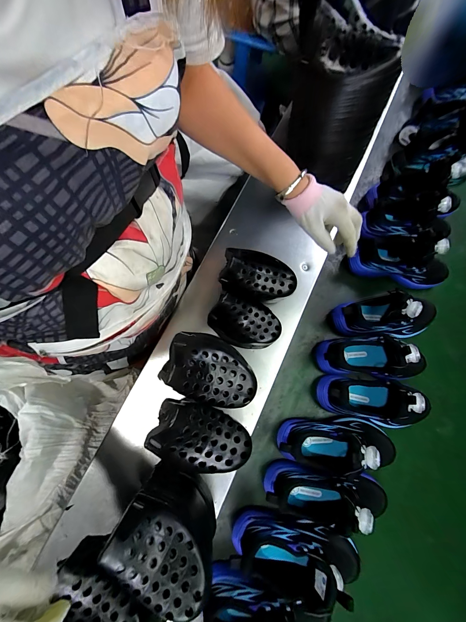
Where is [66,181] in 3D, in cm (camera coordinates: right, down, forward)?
(-10.0, -7.7, 15.4)

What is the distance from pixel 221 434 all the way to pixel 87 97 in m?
0.357

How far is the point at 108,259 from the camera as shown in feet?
0.864

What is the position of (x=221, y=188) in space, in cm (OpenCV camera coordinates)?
(-3.2, -34.3, 72.4)

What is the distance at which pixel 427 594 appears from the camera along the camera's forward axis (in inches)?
18.28

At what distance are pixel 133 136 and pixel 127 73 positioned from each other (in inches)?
1.27

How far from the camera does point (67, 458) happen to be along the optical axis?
0.604m

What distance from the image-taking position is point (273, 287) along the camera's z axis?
0.426 meters

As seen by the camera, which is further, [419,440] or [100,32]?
[419,440]

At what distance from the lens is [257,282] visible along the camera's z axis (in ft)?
1.377

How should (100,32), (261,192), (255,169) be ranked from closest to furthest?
(100,32) → (255,169) → (261,192)

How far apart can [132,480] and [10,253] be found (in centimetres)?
45.2

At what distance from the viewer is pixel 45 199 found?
0.479 feet

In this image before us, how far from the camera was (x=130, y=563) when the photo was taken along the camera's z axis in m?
0.255

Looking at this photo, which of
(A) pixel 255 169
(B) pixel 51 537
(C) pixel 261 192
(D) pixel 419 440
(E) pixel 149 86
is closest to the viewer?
(E) pixel 149 86

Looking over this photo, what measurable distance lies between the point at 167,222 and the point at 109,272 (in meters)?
0.094

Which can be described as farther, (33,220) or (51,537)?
(51,537)

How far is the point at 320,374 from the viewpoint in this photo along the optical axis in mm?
529

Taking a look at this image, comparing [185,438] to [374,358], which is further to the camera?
[374,358]

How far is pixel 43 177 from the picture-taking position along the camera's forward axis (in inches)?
5.64

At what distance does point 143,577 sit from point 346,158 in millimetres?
693

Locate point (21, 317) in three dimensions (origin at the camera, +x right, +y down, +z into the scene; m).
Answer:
(-0.209, 0.006, 0.255)

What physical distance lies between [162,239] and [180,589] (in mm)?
369
